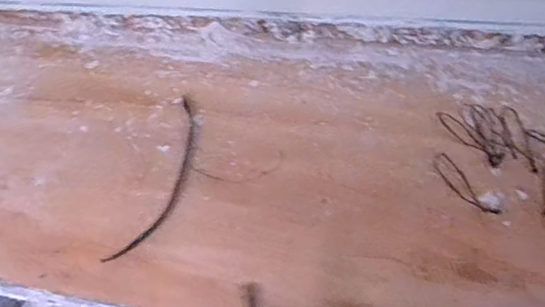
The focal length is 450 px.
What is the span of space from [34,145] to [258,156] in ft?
1.146

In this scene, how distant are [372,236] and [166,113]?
1.186ft

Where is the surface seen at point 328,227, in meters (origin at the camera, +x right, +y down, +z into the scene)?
(0.070, 0.092, 0.550)

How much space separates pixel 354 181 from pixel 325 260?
118 millimetres

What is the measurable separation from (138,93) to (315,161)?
32.2 cm

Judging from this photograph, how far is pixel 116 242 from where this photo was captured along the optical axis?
55.8 centimetres

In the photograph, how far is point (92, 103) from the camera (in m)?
0.720

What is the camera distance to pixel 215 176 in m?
0.610

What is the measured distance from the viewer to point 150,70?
29.81 inches

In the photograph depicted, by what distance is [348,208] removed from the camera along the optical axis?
564mm

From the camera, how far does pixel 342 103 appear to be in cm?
67.1

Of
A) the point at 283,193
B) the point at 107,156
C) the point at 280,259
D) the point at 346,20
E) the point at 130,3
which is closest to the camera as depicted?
the point at 280,259

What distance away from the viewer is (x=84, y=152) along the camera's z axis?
65.9 centimetres

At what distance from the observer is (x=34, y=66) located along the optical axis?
0.794 m

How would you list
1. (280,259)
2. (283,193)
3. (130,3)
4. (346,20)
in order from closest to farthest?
(280,259)
(283,193)
(346,20)
(130,3)

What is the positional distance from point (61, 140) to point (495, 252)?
61.6 cm

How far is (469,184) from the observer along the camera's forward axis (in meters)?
0.568

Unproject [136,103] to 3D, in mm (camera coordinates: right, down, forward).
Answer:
(-218, -79, 713)

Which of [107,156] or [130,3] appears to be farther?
[130,3]

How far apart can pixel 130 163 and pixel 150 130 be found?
0.065 metres

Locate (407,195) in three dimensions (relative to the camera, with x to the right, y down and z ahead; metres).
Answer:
(0.172, 0.053, 0.567)

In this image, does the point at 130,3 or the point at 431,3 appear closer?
the point at 431,3

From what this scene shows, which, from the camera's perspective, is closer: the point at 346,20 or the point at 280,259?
the point at 280,259
